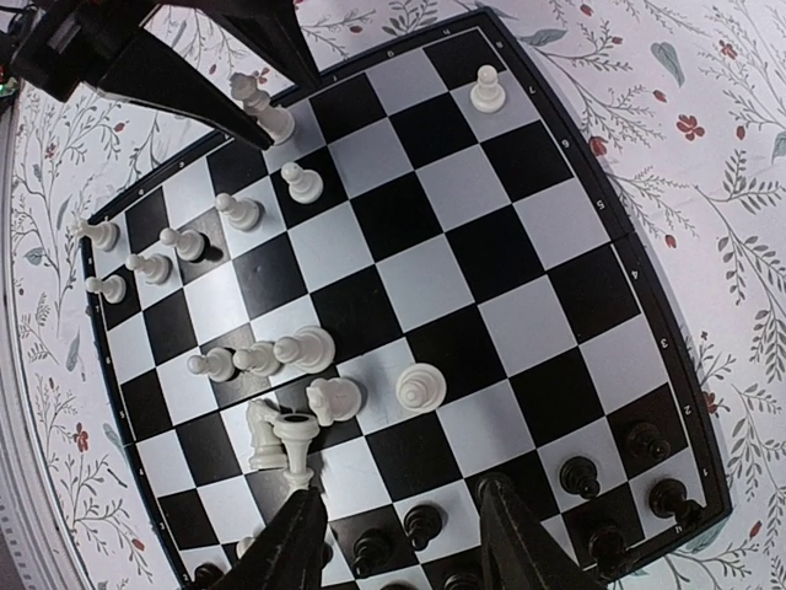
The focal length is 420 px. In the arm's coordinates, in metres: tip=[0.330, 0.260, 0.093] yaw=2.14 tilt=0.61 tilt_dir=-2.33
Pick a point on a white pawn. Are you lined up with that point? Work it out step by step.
White pawn: at (486, 95)
Where the gripper would land if lowered straight down: (428, 447)
Gap right in the picture ≈ 0.033 m
Gap up in the picture ≈ 0.148 m
Picture right, in the arm's axes = (cos(yaw), sin(yaw)) = (cos(2.14), sin(2.14)) = (-0.539, 0.842)
Picture up, in the arm's axes = (-sin(yaw), cos(yaw)) = (-0.842, -0.539)
Move = gap right · picture right + gap up · picture up = 0.033 · (-0.539, 0.842) + 0.148 · (-0.842, -0.539) = (-0.142, -0.052) m
Goal = tip + move = (0.330, 0.260) + (-0.142, -0.052) = (0.188, 0.208) m
Length of the move = √((-0.142)² + (-0.052)²) = 0.151 m
Lined up (within 0.02 m)? 0.151 ≥ 0.02, so no
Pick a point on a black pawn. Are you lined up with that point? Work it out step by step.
Black pawn: at (424, 519)
Where the gripper would land if lowered straight down: (428, 447)
Gap right in the picture ≈ -0.002 m
Gap up in the picture ≈ -0.031 m
Picture right, in the arm's axes = (cos(yaw), sin(yaw)) = (cos(2.14), sin(2.14)) = (-0.539, 0.842)
Picture up, in the arm's axes = (-sin(yaw), cos(yaw)) = (-0.842, -0.539)
Move = gap right · picture right + gap up · picture up = -0.002 · (-0.539, 0.842) + (-0.031) · (-0.842, -0.539) = (0.027, 0.015) m
Goal = tip + move = (0.330, 0.260) + (0.027, 0.015) = (0.357, 0.275) m
Length of the move = √(0.027² + 0.015²) = 0.031 m
Lined up (within 0.02 m)? 0.031 ≥ 0.02, so no
